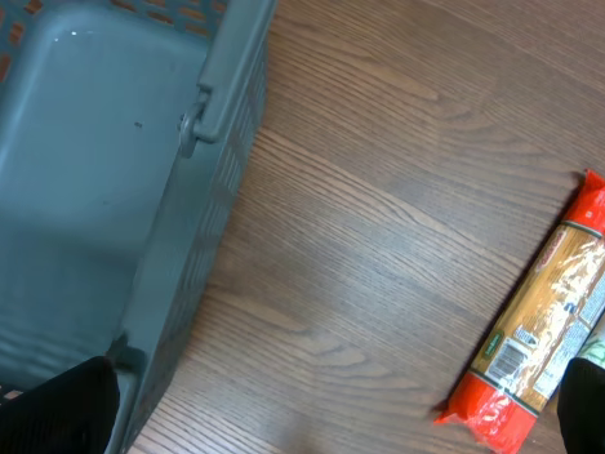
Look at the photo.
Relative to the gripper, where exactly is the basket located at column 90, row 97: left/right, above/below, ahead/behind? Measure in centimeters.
24.0 cm to the left; 1.2 cm up; 36.0 cm forward
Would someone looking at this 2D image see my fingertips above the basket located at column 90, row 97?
no
